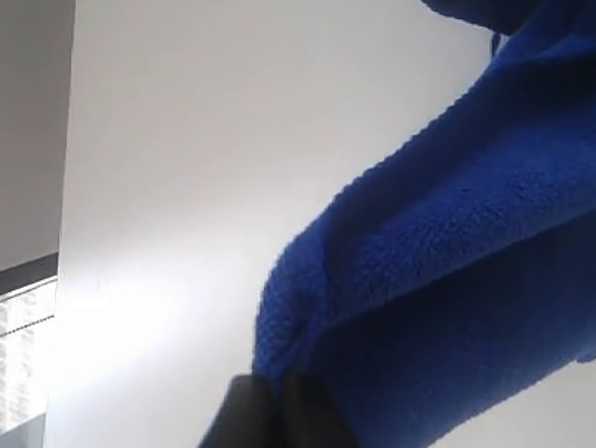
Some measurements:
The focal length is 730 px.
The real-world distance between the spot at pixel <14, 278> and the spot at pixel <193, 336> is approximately 73.4 cm.
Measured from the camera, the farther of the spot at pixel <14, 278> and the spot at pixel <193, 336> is the spot at pixel <14, 278>.
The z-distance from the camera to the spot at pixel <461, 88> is 32.3 cm.
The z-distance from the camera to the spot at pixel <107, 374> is 57.1 cm.
